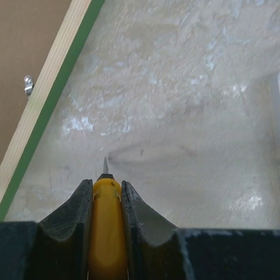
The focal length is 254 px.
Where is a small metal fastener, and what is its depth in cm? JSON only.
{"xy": [28, 86], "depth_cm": 22.3}
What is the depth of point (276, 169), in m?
0.186
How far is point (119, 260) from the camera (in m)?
0.084
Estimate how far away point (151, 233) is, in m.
0.073
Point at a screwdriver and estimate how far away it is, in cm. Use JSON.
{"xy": [106, 234], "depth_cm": 9.4}
